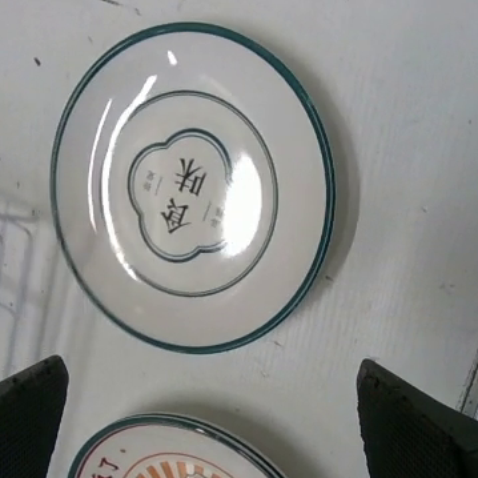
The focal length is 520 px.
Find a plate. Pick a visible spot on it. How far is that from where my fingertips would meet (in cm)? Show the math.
Where the fingertips would meet: at (210, 372), depth ≈ 14.9 cm
Plate: at (195, 179), depth ≈ 30.4 cm
Ahead = object depth − fingertip depth = 30.4 − 14.9 = 15.5 cm
Right of the fingertips ≈ -1.5 cm
Down from the fingertips ≈ -9.5 cm
Total distance = √(ahead² + right² + down²) = √(15.5² + (-1.5)² + (-9.5)²) = 18.2 cm
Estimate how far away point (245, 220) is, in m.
0.297
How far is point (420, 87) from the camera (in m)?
0.244
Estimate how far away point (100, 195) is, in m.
0.334
